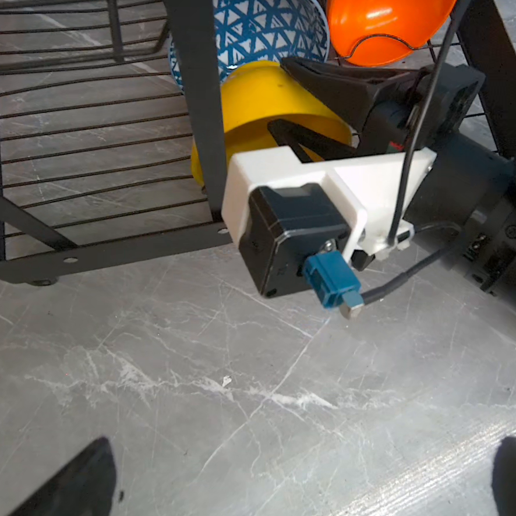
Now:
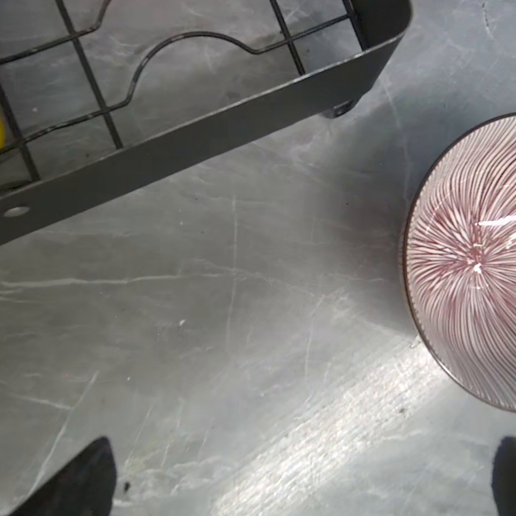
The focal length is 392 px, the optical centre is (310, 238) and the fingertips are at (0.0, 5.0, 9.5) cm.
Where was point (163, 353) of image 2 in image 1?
[368, 317]
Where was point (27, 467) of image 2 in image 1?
[281, 367]
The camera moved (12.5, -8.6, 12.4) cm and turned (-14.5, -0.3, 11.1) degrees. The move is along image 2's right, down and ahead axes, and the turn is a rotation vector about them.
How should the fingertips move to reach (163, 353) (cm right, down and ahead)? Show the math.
Match in image 1: (368, 317)
Lens distortion: small
With the camera's turn undone = (368, 317) rotated by (14.5, 0.3, -11.1) degrees = (374, 205)
Parallax in x = 374 - 163 = 211 px
Pixels from centre = 374 - 310 = 64 px
Depth = (focal length * move right - pixels from centre * move ahead) / parallax = (392 * 12.5 - 64 * 12.4) / 211 = (4900 - 793.6) / 211 = 4106.4 / 211 = 19.5 cm
Right of the camera ~ -7.3 cm
Down from the camera ~ 5.4 cm
Offset = (right, down, depth) - fingertips = (-7.3, 5.4, 19.5) - (0.0, 5.0, 9.5) = (-7.3, 0.4, 10.0) cm
If I closed now, would that point be between the fingertips? no
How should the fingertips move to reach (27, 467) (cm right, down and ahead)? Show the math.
Match in image 1: (281, 367)
Lens distortion: small
With the camera's turn undone = (281, 367) rotated by (14.5, 0.3, -11.1) degrees = (299, 267)
Parallax in x = 299 - 27 = 272 px
Pixels from centre = 299 - 310 = -11 px
Depth = (focal length * move right - pixels from centre * move ahead) / parallax = (392 * 12.5 - (-11) * 12.4) / 272 = (4900 - (-136.4)) / 272 = 5036.4 / 272 = 18.5 cm
Right of the camera ~ -13.4 cm
Down from the camera ~ 10.2 cm
Offset = (right, down, depth) - fingertips = (-13.4, 10.2, 18.5) - (0.0, 5.0, 9.5) = (-13.4, 5.2, 9.0) cm
If I closed now, would that point be between the fingertips? no
